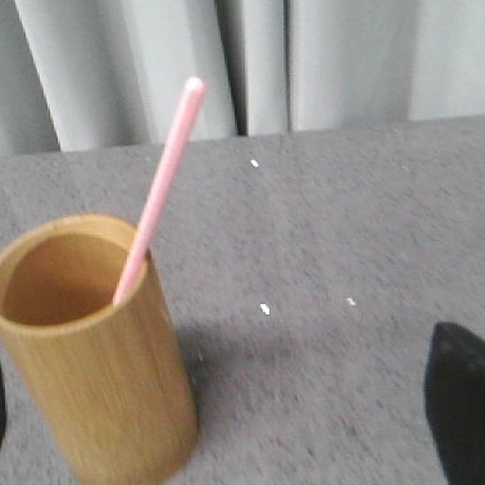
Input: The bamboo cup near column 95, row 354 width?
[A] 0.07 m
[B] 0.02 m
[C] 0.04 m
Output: [A]
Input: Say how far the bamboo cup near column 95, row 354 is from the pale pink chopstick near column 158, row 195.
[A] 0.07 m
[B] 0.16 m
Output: [A]
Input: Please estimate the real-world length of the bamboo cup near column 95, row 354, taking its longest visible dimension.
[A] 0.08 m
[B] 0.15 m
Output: [B]
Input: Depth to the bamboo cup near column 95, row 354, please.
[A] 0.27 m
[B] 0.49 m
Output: [A]
